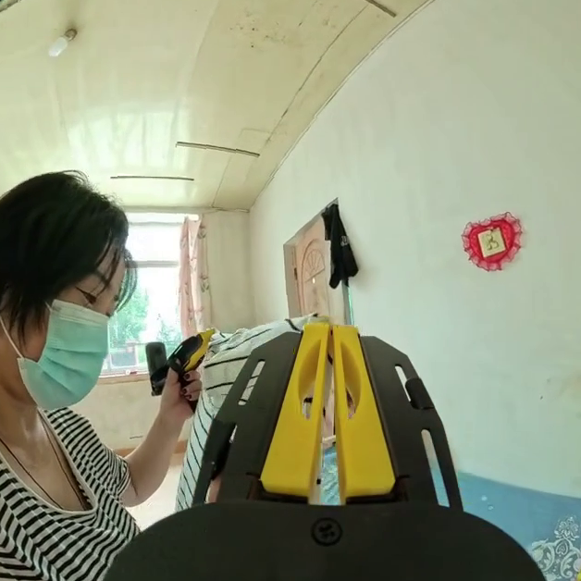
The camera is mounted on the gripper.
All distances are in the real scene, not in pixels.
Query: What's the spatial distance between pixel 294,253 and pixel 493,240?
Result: Roughly 2.47 m
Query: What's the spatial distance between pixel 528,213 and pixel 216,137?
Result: Roughly 3.27 m
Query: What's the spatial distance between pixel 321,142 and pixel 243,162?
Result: Roughly 1.36 m
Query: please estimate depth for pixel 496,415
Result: Roughly 0.97 m
